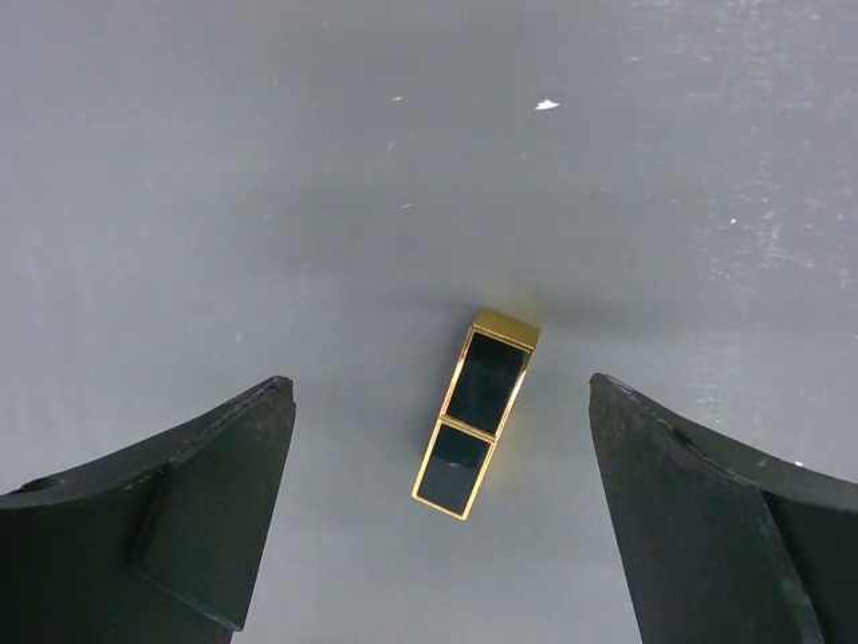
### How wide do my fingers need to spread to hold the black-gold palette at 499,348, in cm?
Approximately 2 cm.

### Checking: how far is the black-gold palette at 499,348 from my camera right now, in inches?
Approximately 7 in.

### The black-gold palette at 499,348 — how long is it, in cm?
Approximately 8 cm.

